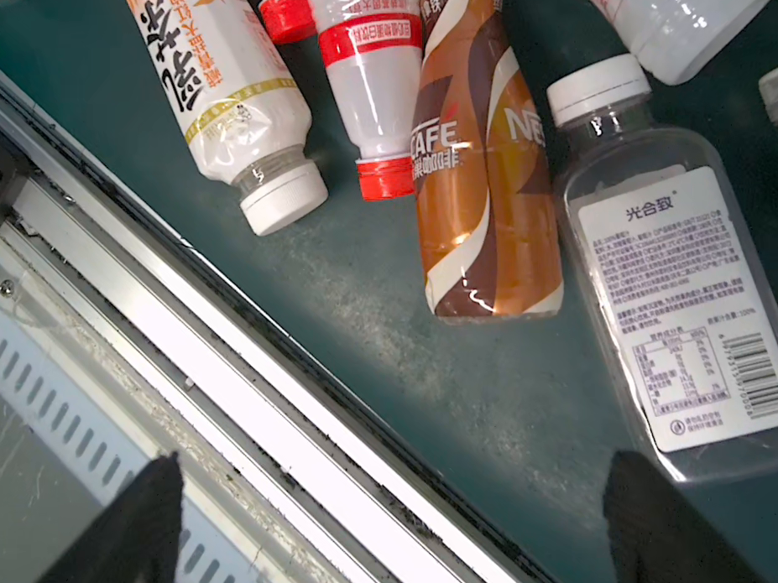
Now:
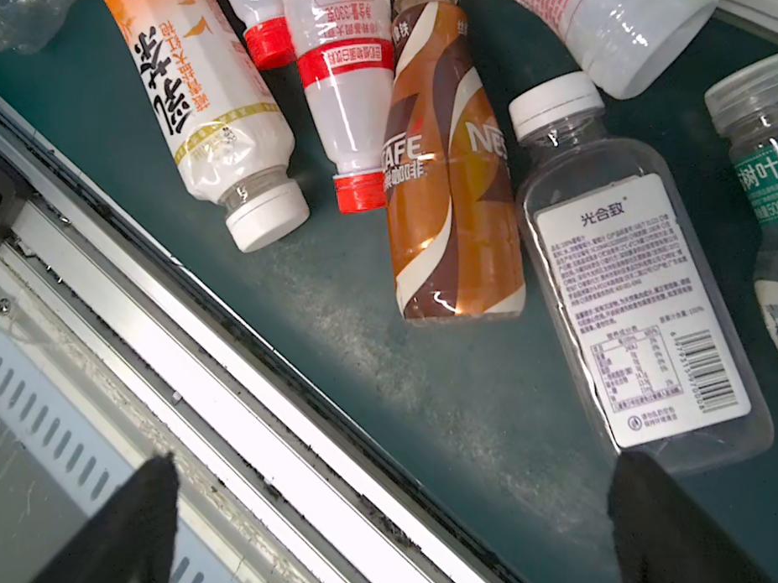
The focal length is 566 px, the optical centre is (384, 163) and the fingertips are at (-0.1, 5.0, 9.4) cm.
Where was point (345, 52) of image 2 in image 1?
[372, 29]
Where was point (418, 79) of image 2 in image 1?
[451, 60]
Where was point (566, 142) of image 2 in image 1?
[610, 130]
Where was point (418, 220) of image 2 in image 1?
[452, 213]
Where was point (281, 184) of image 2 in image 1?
[299, 166]
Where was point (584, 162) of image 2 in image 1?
[630, 152]
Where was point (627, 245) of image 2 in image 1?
[675, 242]
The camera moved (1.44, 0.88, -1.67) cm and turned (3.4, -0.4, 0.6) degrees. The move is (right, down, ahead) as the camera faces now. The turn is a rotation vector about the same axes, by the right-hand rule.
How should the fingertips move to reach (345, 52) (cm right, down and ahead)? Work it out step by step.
In image 1: (372, 29)
Lens distortion: small
Corrected for the turn = (372, 29) rotated by (-3.4, 0.4, -0.6) degrees = (375, 64)
Parallax in x = 375 - 345 = 30 px
Pixels from centre = 375 - 384 = -9 px
Depth = (focal length * move right - pixels from centre * move ahead) / parallax = (566 * 1.44 - (-9) * (-1.67)) / 30 = (815.04 - 15.03) / 30 = 800.01 / 30 = 26.7 cm
Right of the camera ~ -1.9 cm
Down from the camera ~ -4.9 cm
Offset = (right, down, depth) - fingertips = (-1.9, -4.9, 26.7) - (-0.1, 5.0, 9.4) = (-1.8, -9.9, 17.3) cm
Between the fingers? no
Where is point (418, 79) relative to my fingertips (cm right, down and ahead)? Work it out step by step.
In image 1: (451, 60)
Lens distortion: small
Corrected for the turn = (451, 60) rotated by (-3.4, 0.4, -0.6) degrees = (453, 94)
Parallax in x = 453 - 418 = 35 px
Pixels from centre = 453 - 384 = 69 px
Depth = (focal length * move right - pixels from centre * move ahead) / parallax = (566 * 1.44 - 69 * (-1.67)) / 35 = (815.04 - (-115.23)) / 35 = 930.27 / 35 = 26.6 cm
Right of the camera ~ 1.6 cm
Down from the camera ~ -3.7 cm
Offset = (right, down, depth) - fingertips = (1.6, -3.7, 26.6) - (-0.1, 5.0, 9.4) = (1.7, -8.7, 17.2) cm
Between the fingers? no
